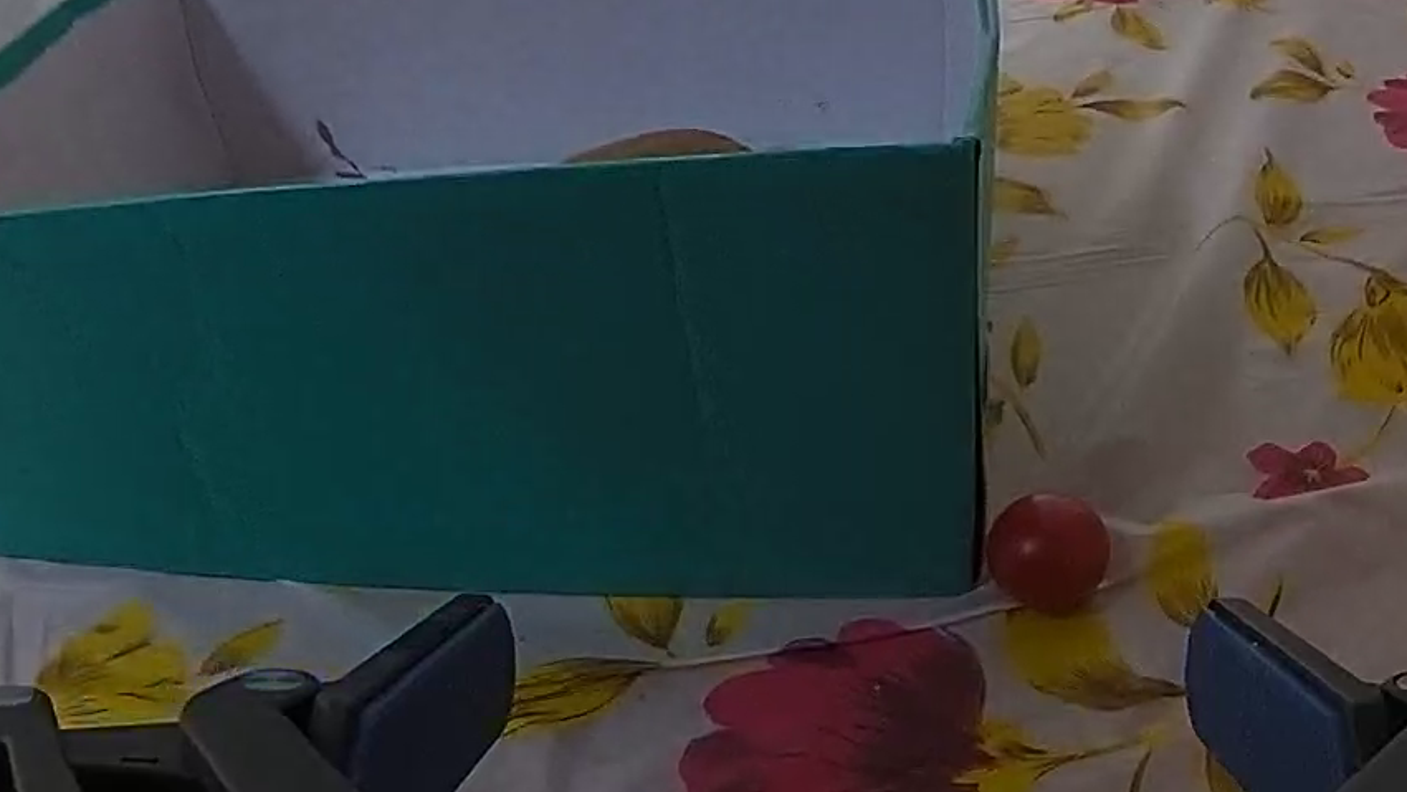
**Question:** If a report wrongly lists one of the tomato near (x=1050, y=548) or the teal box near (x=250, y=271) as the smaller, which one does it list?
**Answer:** the teal box

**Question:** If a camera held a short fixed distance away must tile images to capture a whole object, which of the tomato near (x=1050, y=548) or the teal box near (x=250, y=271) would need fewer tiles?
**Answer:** the tomato

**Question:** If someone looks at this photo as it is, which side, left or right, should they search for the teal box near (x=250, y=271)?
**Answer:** left

